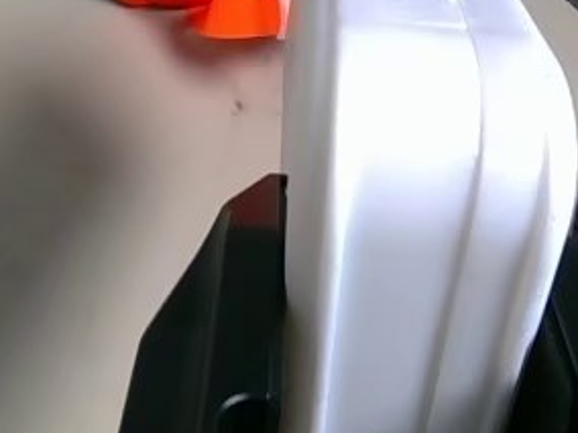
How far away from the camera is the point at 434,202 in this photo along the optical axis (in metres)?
0.081

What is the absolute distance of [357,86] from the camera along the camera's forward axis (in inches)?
3.19

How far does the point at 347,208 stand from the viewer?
3.21 inches

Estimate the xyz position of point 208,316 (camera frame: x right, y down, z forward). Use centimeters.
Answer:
(-0.9, 1.1, 9.3)

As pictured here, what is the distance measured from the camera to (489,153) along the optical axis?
0.261 feet

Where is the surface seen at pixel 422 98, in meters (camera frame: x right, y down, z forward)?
(0.013, -0.012, 0.081)

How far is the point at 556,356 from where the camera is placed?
8.9cm

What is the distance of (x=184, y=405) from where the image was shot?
0.081m

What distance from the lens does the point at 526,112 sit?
0.264 ft

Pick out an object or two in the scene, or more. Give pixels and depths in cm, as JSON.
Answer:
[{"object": "pencil case", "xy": [414, 143], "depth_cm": 8.0}]

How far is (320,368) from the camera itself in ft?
0.296
